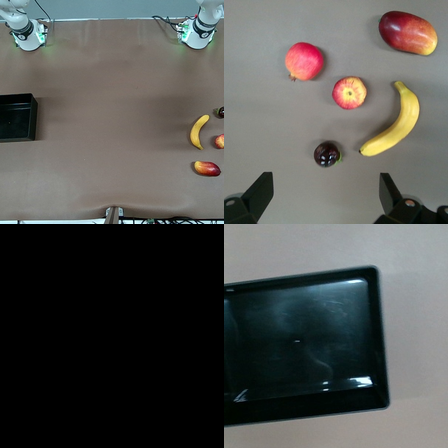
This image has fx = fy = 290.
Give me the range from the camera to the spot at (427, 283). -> 0.549 m
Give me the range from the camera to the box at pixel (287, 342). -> 0.568 m
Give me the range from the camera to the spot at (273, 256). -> 0.545 m
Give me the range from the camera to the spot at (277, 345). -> 0.569 m
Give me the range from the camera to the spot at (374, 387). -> 0.569 m
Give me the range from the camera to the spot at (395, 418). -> 0.588 m
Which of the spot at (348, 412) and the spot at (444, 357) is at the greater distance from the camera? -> the spot at (444, 357)
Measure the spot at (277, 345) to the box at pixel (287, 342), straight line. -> 0.022 m
